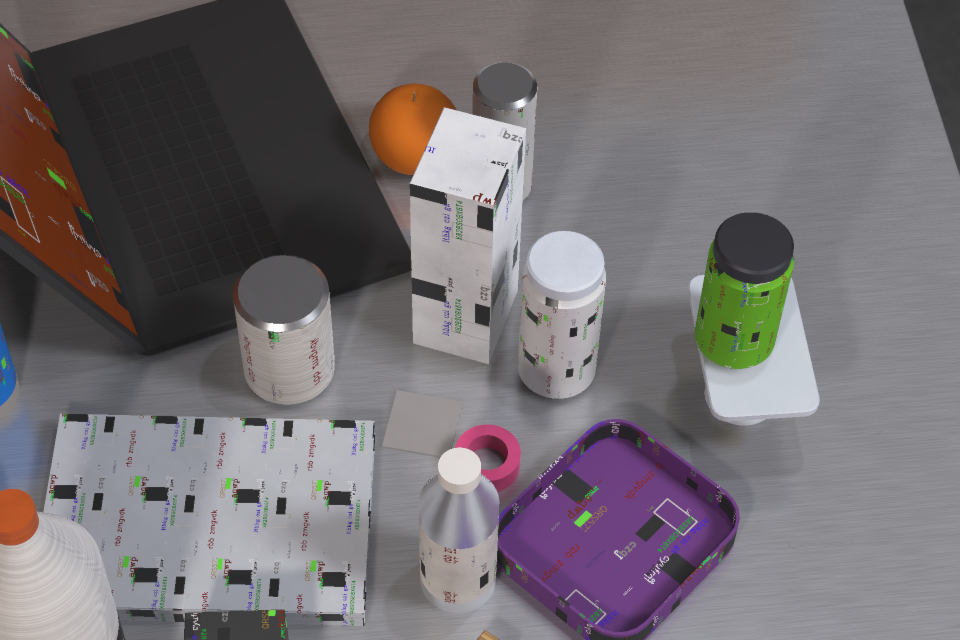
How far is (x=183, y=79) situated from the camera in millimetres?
1774

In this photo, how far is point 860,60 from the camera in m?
1.817

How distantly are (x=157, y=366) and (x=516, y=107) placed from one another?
14.23 inches

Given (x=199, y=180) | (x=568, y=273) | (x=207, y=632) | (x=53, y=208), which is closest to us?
(x=207, y=632)

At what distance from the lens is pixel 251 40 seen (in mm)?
1803

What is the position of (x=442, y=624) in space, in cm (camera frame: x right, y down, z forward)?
(-2.8, 22.8, 147.2)

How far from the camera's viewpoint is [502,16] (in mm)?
1843

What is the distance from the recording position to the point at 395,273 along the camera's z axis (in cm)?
165.7

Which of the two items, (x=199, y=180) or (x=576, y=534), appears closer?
(x=576, y=534)

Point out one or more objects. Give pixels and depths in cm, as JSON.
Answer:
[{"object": "tile", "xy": [422, 424], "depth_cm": 157.3}, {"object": "box", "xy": [466, 233], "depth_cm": 148.0}]

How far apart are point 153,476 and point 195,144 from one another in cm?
34.4

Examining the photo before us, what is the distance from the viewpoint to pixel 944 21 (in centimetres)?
281.4

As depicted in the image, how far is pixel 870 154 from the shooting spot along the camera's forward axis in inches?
68.90

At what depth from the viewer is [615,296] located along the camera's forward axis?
1654 millimetres

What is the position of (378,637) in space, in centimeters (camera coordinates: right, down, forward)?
(-7.6, 23.7, 146.5)

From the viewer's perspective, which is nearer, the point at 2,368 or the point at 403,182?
the point at 2,368

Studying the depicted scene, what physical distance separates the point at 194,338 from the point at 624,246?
0.374 m

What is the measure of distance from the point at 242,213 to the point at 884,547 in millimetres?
605
